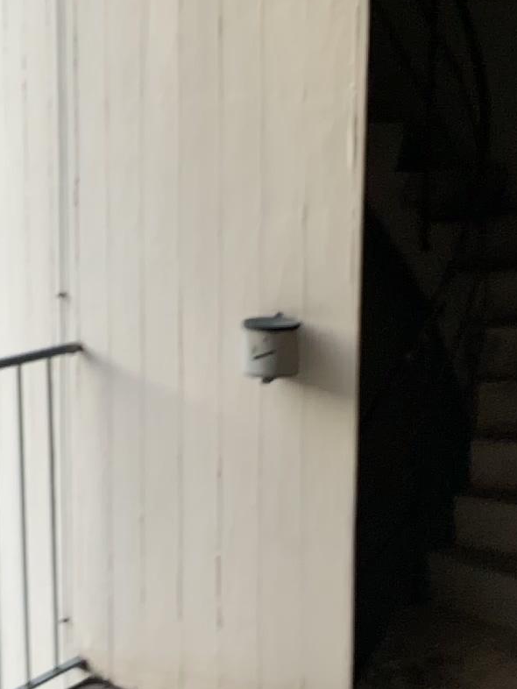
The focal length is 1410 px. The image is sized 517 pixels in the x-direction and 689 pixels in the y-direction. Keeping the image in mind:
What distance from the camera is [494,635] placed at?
465 cm

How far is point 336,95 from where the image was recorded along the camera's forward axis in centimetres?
360

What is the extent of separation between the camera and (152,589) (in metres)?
4.01

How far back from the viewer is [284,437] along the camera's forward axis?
12.4 feet

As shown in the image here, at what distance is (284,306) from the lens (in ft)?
12.2

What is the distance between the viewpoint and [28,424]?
4.32 m

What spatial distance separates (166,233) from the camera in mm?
3837

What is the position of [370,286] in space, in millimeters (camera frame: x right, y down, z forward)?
(376, -196, 4818)

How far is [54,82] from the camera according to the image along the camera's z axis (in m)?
4.02

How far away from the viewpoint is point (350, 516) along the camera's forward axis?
4763 mm
